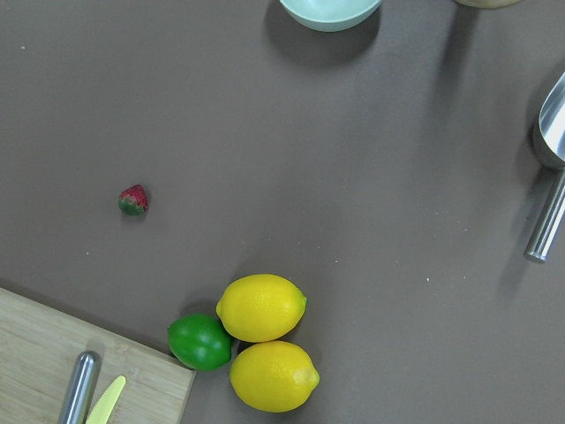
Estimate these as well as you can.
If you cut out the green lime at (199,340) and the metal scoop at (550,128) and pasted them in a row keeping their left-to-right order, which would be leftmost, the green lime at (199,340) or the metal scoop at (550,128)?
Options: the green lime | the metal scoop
the green lime
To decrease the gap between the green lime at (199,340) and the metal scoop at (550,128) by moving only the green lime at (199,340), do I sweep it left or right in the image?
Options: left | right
right
